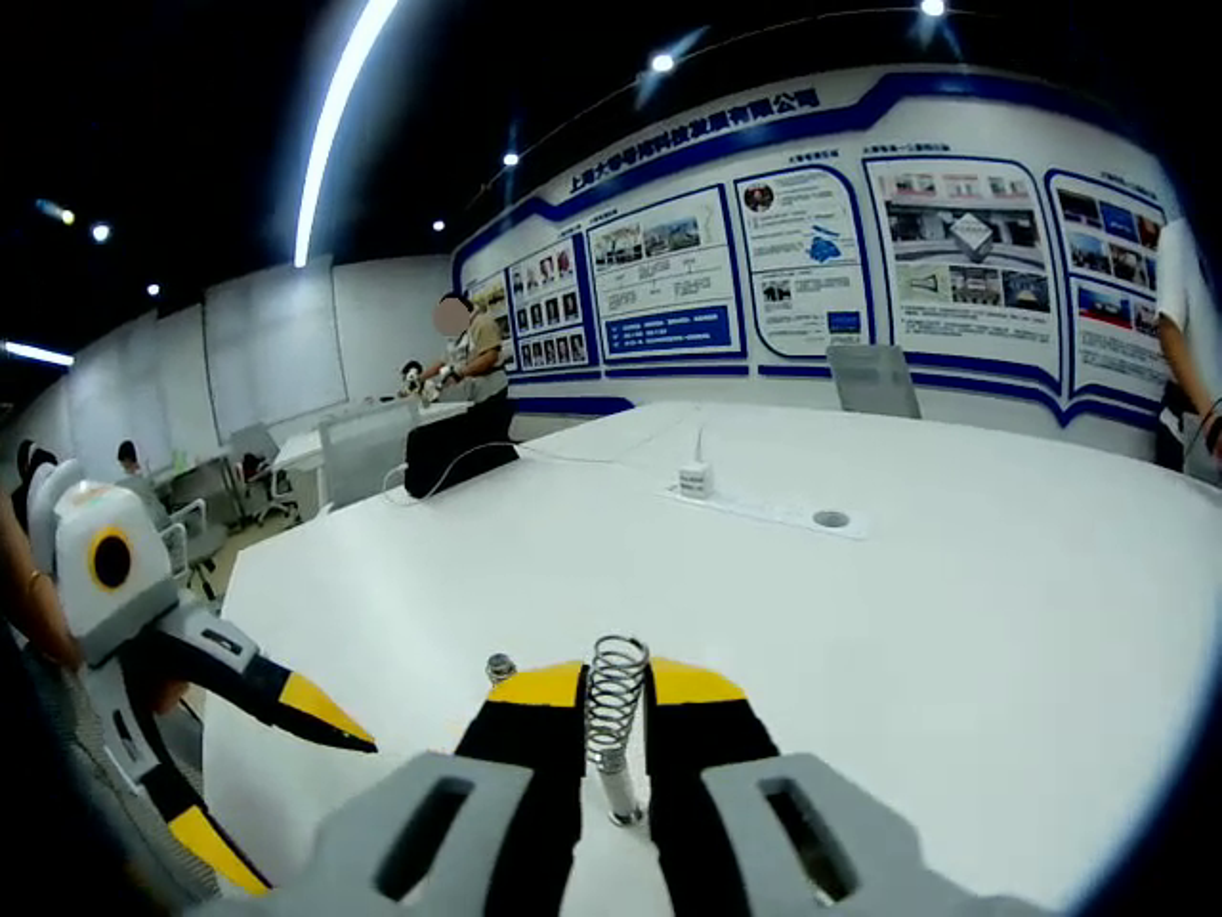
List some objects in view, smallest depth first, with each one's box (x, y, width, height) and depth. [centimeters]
- small metal cylinder: [600, 751, 43, 76], 12.9 cm
- small metal cylinder: [485, 653, 32, 33], 17.4 cm
- white power strip: [663, 483, 206, 58], 36.1 cm
- white plug adapter: [680, 460, 32, 41], 47.2 cm
- gray office chair: [827, 344, 93, 74], 115.5 cm
- gray office chair: [319, 399, 99, 111], 139.6 cm

